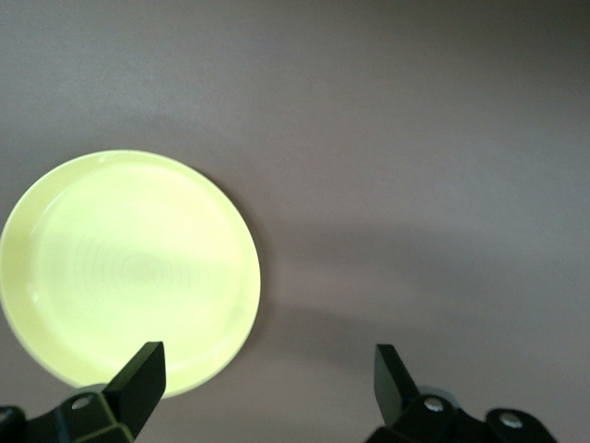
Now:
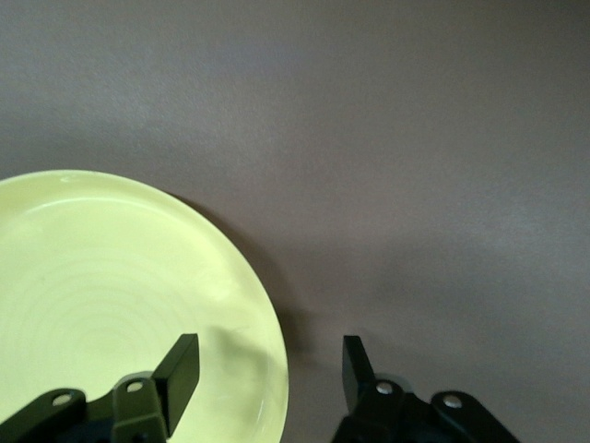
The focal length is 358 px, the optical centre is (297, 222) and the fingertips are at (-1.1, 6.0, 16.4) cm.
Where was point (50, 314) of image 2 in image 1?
[103, 246]
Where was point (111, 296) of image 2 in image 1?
[144, 232]
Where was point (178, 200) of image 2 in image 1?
[195, 172]
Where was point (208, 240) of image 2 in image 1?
[217, 203]
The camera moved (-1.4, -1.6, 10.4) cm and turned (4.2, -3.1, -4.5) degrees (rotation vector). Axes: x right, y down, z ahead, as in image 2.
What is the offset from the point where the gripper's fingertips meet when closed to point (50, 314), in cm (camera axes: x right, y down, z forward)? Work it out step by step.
In image 1: (103, 246)
Lens distortion: small
With the camera's turn undone = (103, 246) rotated by (-4.2, 3.1, 4.5) degrees = (124, 257)
Disparity in x = 124 - 50 = 74 px
Pixels from centre = 124 - 297 = -173 px
Depth = (focal length * move right - pixels from centre * move ahead) / disparity = (358 * (-1.4) - (-173) * 10.4) / 74 = (-501.2 - (-1799.2)) / 74 = 1298 / 74 = 17.5 cm
Right of the camera: about -12.2 cm
Down from the camera: about 4.5 cm
Offset = (right, down, depth) - fingertips = (-12.2, 4.5, 17.5) - (-1.1, 6.0, 16.4) = (-11.1, -1.5, 1.1) cm
Between the fingers? no
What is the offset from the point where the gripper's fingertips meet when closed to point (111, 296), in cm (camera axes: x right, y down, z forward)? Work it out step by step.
In image 1: (144, 232)
Lens distortion: small
With the camera's turn undone = (144, 232) rotated by (-4.2, 3.1, 4.5) degrees = (165, 247)
Disparity in x = 165 - 111 = 54 px
Pixels from centre = 165 - 297 = -132 px
Depth = (focal length * move right - pixels from centre * move ahead) / disparity = (358 * (-1.4) - (-132) * 10.4) / 54 = (-501.2 - (-1372.8)) / 54 = 871.6 / 54 = 16.1 cm
Right of the camera = (x - centre x) * depth / focal length = (111 - 297) * 16.1 / 358 = -8.4 cm
Down from the camera = (y - centre y) * depth / focal length = (296 - 222) * 16.1 / 358 = 3.3 cm
Offset = (right, down, depth) - fingertips = (-8.4, 3.3, 16.1) - (-1.1, 6.0, 16.4) = (-7.3, -2.7, -0.3) cm
Between the fingers? no
